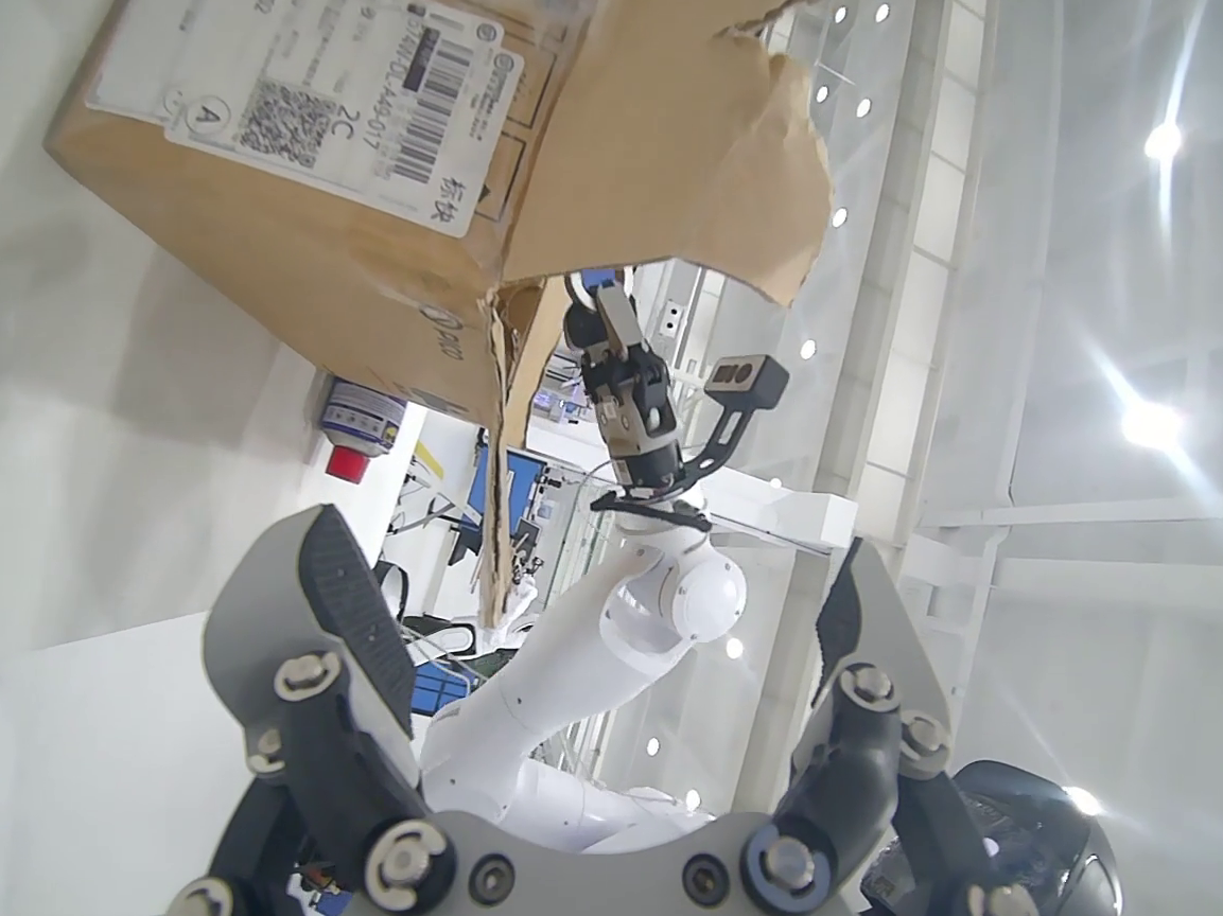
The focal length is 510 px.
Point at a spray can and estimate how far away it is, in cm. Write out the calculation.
Pixel: (361, 420)
Opposite edges: (321, 421), (391, 446)
Size in pixels = √((391 − 321)² + (446 − 421)²) = 74 px
Physical size ≈ 6.3 cm
Depth = focal length × physical size / size in pixels = 510 × 6.3 / 74 = 43.4 cm
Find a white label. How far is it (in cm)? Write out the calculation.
Pixel: (370, 93)
Opposite edges: (195, 33), (497, 137)
Size in pixels = √((497 − 195)² + (137 − 33)²) = 319 px
Physical size ≈ 10.8 cm
Depth = focal length × physical size / size in pixels = 510 × 10.8 / 319 = 17.3 cm
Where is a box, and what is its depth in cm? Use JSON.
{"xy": [648, 133], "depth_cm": 14.4}
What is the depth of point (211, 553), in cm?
35.2
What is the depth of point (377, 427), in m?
0.457
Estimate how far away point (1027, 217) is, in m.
4.475
